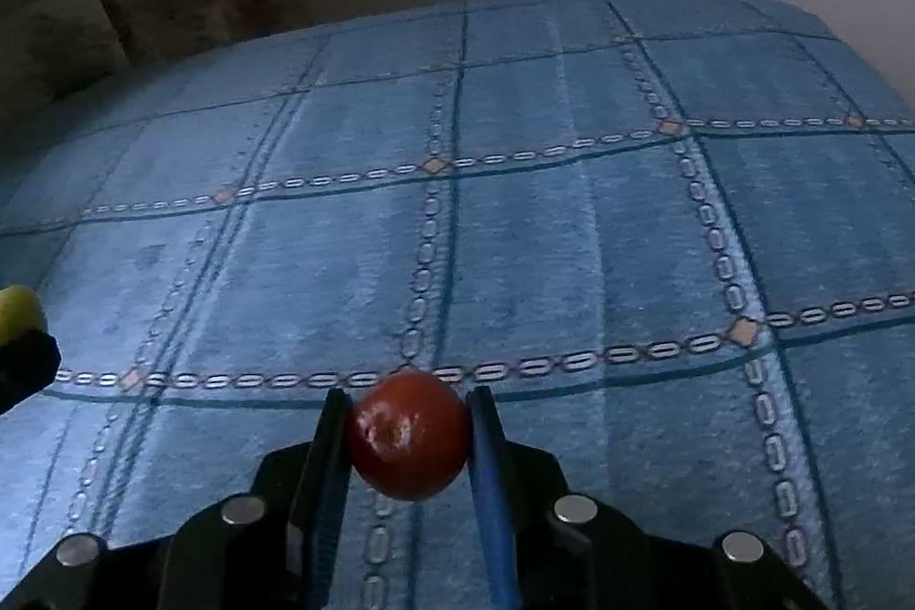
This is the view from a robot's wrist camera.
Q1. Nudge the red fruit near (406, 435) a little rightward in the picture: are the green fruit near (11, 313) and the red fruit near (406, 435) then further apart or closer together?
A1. Further apart.

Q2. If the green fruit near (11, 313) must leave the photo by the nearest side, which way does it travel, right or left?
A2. Left.

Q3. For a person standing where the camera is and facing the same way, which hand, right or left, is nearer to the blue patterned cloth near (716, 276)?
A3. Right.

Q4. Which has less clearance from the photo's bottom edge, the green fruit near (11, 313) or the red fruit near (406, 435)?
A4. The red fruit.

